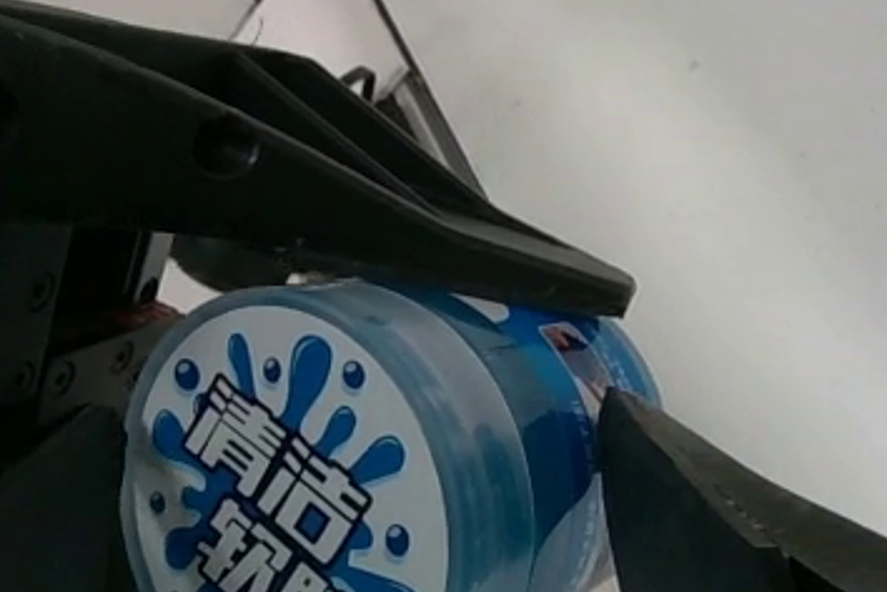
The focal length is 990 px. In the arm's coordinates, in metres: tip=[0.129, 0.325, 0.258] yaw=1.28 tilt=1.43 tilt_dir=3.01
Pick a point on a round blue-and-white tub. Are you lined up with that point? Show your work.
Round blue-and-white tub: at (339, 525)
Spot straight below the gripper: (358, 421)
Error right in the picture: about 0.007 m
Error up in the picture: about -0.019 m
Picture right, in the arm's axes = (cos(yaw), sin(yaw)) = (cos(1.28), sin(1.28)) = (0.287, 0.958)
Picture up, in the arm's axes = (-sin(yaw), cos(yaw)) = (-0.958, 0.287)
Move = error right * picture right + error up * picture up = 0.007 * (0.287, 0.958) + (-0.019) * (-0.958, 0.287) = (0.020, 0.001) m
Goal = tip + move = (0.129, 0.325) + (0.020, 0.001) = (0.149, 0.326) m
Distance to move = sqrt(0.020^2 + 0.001^2) = 0.02002 m
Lined up (within 0.02 m)? 0.02002 >= 0.02, so no
